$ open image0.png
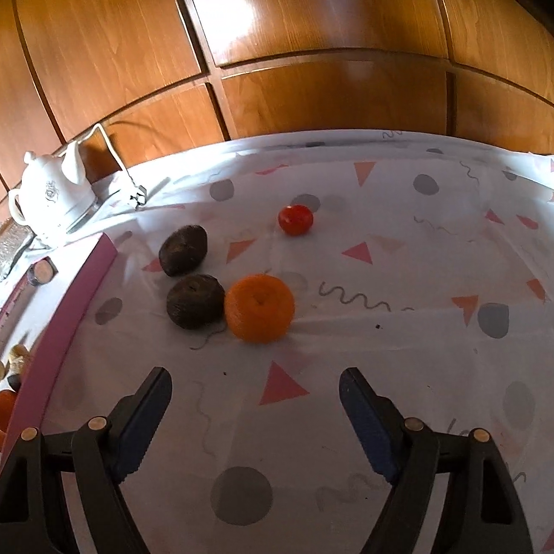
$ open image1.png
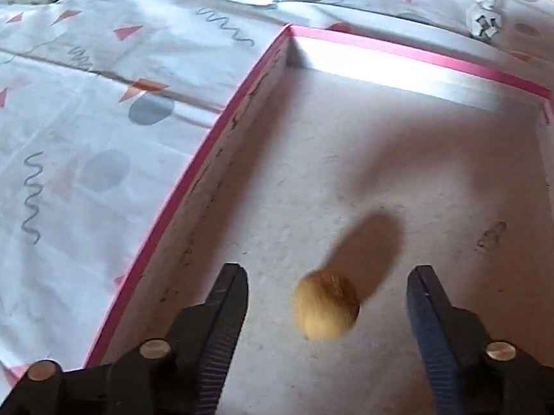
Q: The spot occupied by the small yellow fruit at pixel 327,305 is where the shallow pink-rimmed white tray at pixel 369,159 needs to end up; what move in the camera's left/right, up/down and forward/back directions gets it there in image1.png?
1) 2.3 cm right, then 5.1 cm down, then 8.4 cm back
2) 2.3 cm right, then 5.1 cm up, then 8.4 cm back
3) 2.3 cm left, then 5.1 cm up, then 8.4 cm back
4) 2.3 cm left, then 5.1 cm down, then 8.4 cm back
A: 4)
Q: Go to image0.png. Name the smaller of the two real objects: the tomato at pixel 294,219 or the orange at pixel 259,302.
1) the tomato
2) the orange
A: 1)
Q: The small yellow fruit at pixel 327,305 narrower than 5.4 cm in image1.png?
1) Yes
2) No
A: 1)
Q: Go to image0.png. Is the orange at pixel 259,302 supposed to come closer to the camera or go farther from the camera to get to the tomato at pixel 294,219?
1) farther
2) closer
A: 1)
